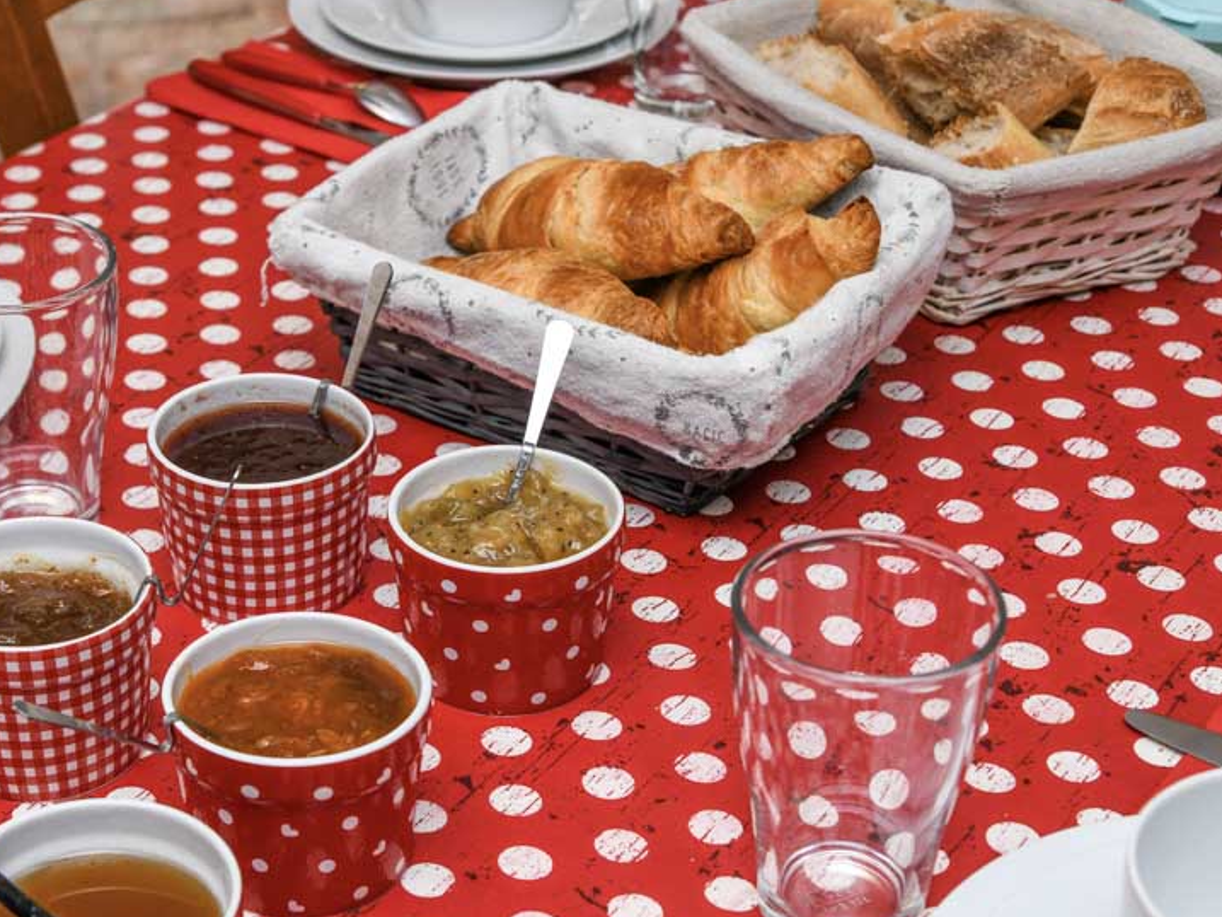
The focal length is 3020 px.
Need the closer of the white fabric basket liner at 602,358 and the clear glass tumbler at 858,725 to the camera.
Closer: the clear glass tumbler
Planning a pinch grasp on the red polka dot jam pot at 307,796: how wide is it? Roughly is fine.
About 8 cm across.
